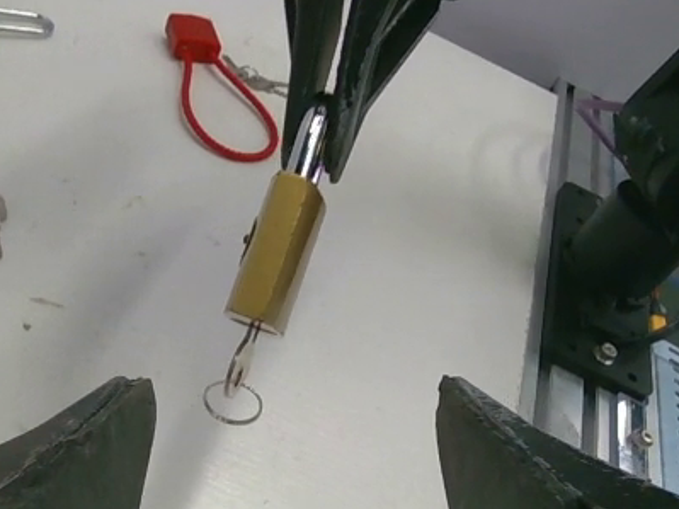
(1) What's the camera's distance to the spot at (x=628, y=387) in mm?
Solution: ~399 mm
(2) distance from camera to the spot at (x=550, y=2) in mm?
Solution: ~680 mm
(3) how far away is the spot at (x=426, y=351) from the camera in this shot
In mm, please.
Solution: ~364 mm
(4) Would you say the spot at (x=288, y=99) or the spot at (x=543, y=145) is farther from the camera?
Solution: the spot at (x=543, y=145)
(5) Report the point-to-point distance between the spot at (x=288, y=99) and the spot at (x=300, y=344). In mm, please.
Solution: ~168 mm
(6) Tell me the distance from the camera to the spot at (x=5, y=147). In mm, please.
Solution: ~354 mm
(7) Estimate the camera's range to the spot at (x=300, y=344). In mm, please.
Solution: ~334 mm
